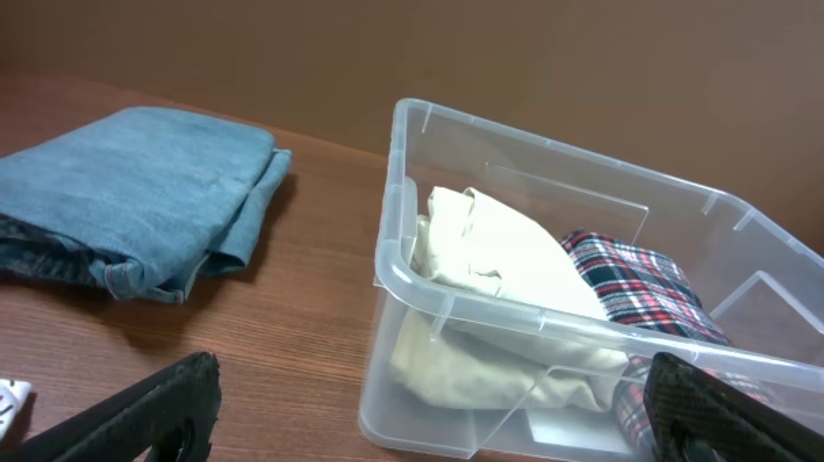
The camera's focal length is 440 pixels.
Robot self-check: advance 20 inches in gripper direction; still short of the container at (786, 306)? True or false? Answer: False.
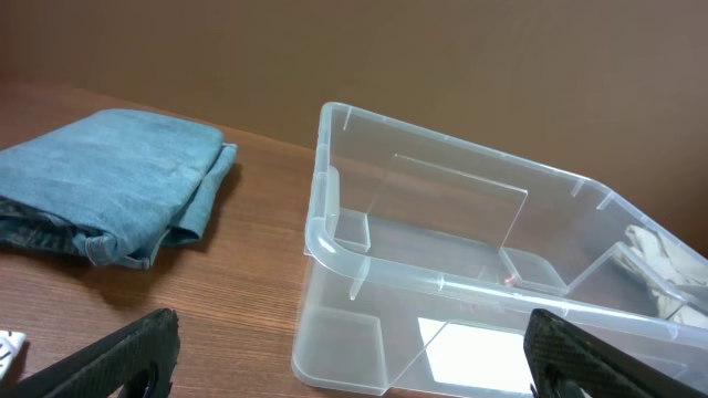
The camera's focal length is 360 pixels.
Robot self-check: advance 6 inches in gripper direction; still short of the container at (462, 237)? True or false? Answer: True.
